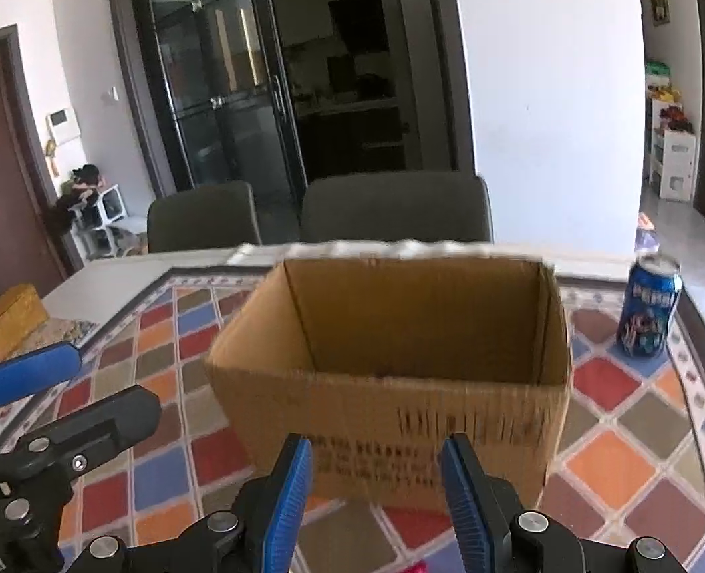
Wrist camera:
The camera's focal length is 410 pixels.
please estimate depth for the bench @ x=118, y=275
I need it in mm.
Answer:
915
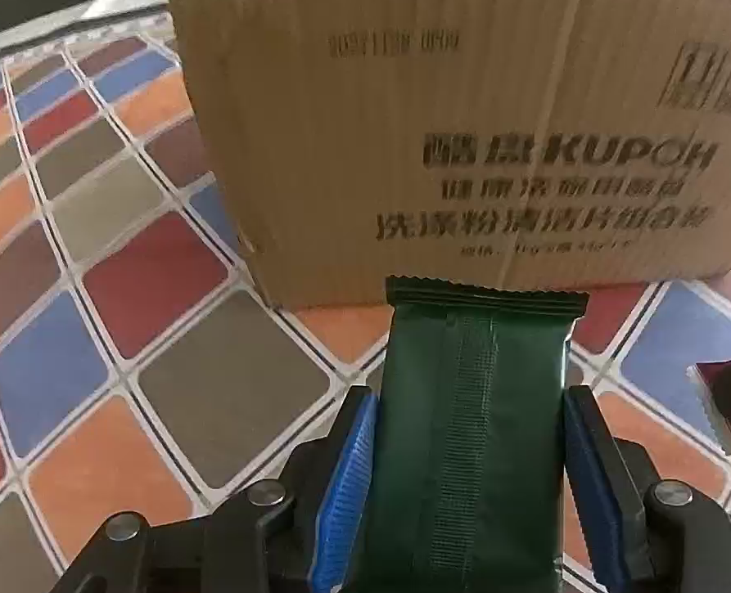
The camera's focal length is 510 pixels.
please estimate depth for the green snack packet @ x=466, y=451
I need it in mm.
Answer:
105
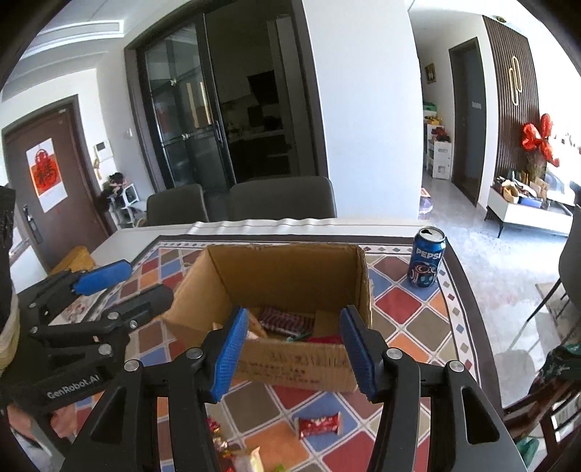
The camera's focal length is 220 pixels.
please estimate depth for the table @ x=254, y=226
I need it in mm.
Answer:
689
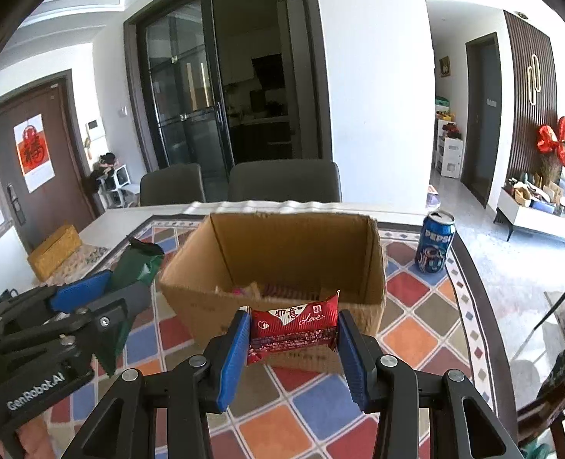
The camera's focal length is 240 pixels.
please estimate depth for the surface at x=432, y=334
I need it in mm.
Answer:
272
